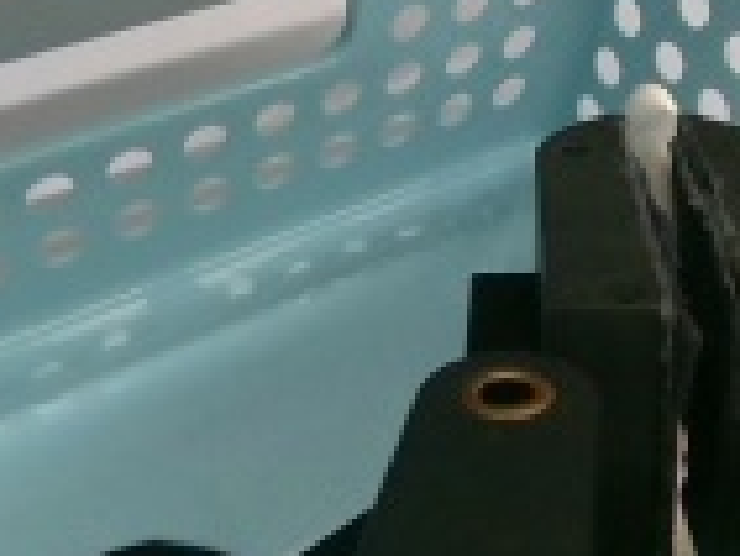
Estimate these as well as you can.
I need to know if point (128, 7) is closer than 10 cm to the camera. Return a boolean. false
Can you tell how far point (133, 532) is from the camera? 22.9 cm
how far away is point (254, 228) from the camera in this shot 26.0 cm
